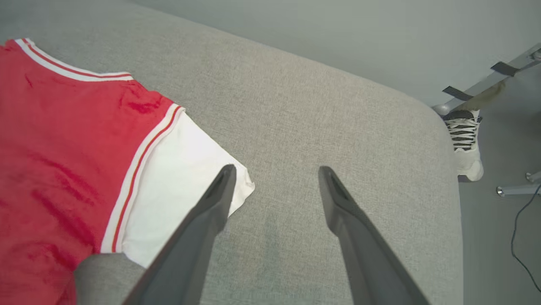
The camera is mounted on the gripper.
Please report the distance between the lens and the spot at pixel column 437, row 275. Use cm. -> 23.3 centimetres.
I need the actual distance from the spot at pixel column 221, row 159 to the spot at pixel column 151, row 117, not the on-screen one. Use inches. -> 3.4 inches.
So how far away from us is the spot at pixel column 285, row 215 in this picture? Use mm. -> 220 millimetres.
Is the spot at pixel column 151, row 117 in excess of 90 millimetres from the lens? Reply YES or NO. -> YES.
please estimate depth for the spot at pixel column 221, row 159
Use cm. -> 22.6 centimetres.
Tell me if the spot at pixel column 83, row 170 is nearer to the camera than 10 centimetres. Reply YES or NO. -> NO.
